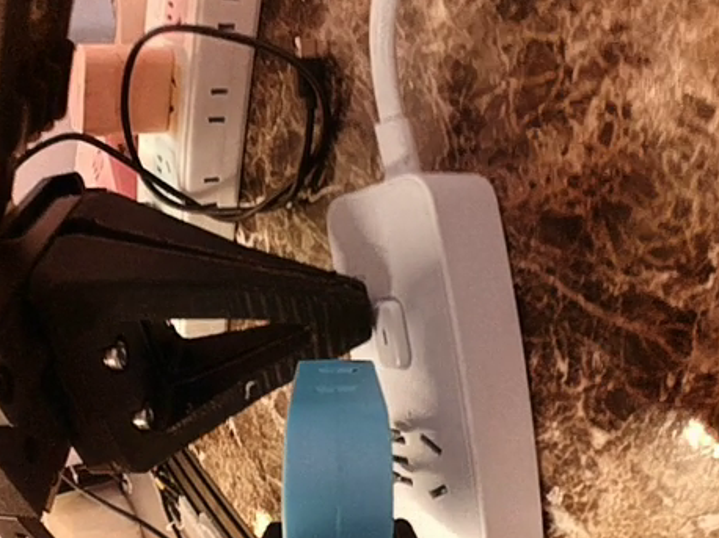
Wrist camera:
Input: Depth to the surface at (214, 534), please.
Output: Approximately 39.6 cm
Input: Determine whether the surface at (666, 124) or the surface at (426, 8) is closer to the camera.
Output: The surface at (666, 124)
Input: distance camera the surface at (332, 331)
Output: Approximately 13.2 cm
Input: Who's closer to the camera, the surface at (134, 27) or the surface at (500, 458)?
Output: The surface at (500, 458)
Input: How much distance lies between the surface at (134, 27) and the surface at (500, 458), point to point?
Output: Approximately 32.3 cm
